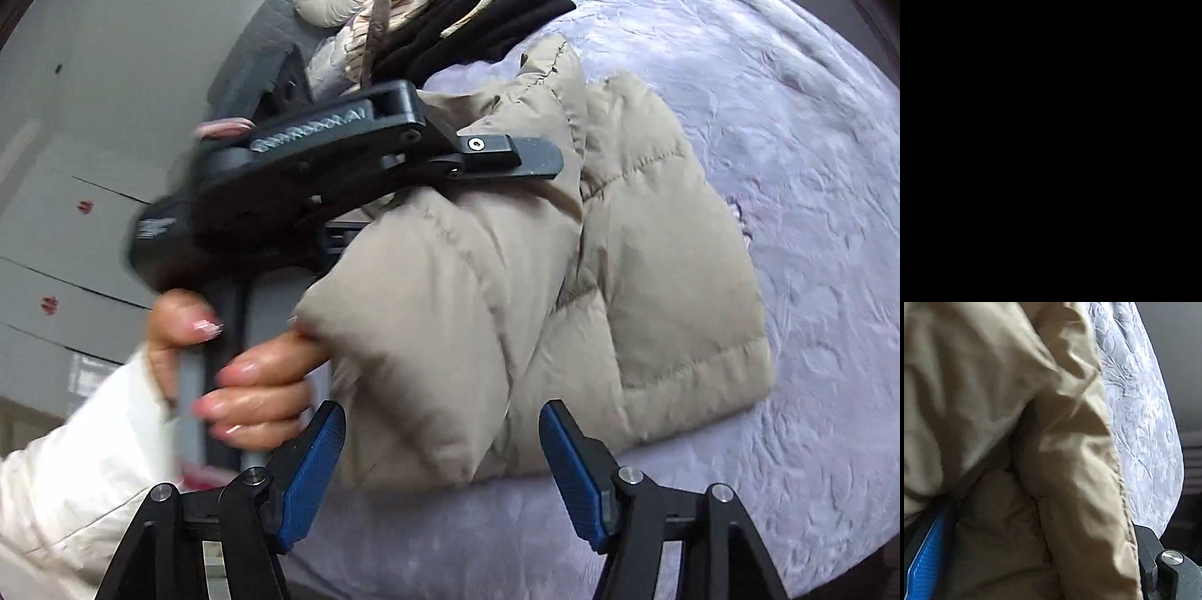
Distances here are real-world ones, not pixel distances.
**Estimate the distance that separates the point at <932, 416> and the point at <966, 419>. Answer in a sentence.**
Between the point at <932, 416> and the point at <966, 419>, the distance is 1.1cm.

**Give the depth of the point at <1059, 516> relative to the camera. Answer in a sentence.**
In camera coordinates, the point at <1059, 516> has a depth of 8.1cm.

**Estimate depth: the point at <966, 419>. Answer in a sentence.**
The camera is separated from the point at <966, 419> by 8.7cm.

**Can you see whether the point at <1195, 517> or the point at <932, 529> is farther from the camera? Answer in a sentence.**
Looking at the point at <1195, 517> and the point at <932, 529>, the one further back is the point at <1195, 517>.

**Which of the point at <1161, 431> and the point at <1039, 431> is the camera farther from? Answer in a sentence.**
Of the pair the point at <1161, 431> and the point at <1039, 431>, the one farther out is the point at <1161, 431>.

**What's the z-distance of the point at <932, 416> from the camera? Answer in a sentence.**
Relative to the camera, the point at <932, 416> sits at a depth of 8.4cm.

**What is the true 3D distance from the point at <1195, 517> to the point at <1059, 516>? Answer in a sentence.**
The segment joining the point at <1195, 517> and the point at <1059, 516> has a length of 102.2cm.

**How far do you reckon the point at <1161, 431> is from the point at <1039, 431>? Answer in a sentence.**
The distance from the point at <1161, 431> to the point at <1039, 431> is 36.0cm.

